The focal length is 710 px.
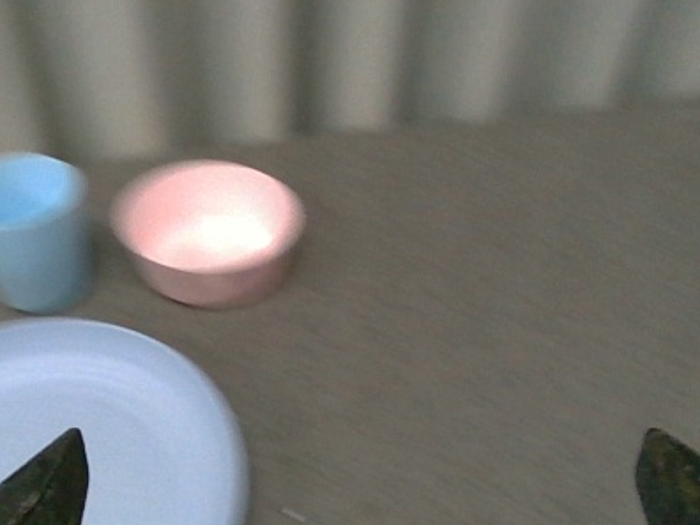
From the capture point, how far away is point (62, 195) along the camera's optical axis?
0.449 meters

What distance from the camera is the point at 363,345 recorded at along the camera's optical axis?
45.5 cm

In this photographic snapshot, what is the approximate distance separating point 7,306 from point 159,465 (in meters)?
0.179

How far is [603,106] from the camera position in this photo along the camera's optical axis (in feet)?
2.417

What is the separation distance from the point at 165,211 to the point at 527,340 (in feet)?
0.890

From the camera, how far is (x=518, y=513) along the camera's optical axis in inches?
14.54

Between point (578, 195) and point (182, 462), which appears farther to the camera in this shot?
point (578, 195)

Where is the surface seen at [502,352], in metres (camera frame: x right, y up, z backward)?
(0.097, -0.058, -0.460)

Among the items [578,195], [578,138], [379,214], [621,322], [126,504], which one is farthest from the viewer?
[578,138]

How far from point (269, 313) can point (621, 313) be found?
0.241 m

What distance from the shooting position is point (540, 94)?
0.731 metres

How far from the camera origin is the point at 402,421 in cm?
41.0

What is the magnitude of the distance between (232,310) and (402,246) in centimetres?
14.4

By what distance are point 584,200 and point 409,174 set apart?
0.146 metres

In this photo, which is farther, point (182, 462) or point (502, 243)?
point (502, 243)

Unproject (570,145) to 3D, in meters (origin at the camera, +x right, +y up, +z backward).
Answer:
(0.203, 0.108, -0.675)

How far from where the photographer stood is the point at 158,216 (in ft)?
1.672

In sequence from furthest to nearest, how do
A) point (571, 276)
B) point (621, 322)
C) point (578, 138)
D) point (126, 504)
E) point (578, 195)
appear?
point (578, 138), point (578, 195), point (571, 276), point (621, 322), point (126, 504)

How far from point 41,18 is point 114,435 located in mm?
348

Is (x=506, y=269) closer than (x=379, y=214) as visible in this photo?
Yes

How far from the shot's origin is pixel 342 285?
0.500m

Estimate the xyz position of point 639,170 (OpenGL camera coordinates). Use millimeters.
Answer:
(254, 81, -646)

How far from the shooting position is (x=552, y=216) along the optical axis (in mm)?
582
